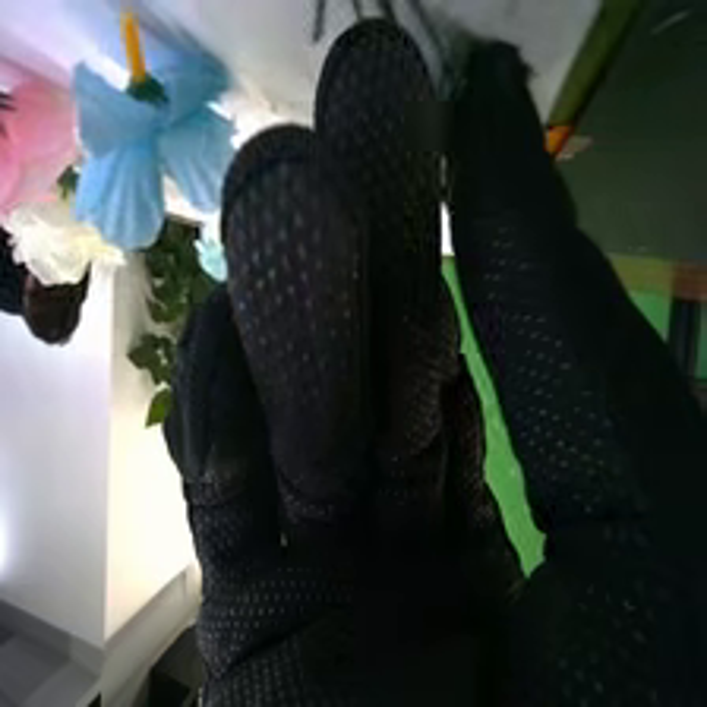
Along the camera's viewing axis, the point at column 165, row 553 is 3.2 metres out.
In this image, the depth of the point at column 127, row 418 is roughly 2.8 metres.
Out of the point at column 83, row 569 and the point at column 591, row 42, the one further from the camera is the point at column 83, row 569.
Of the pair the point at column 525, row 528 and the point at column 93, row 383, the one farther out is the point at column 93, row 383.
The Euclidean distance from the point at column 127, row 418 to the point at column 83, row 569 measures 0.7 metres.
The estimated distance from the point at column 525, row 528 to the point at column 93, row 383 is 2.9 metres.
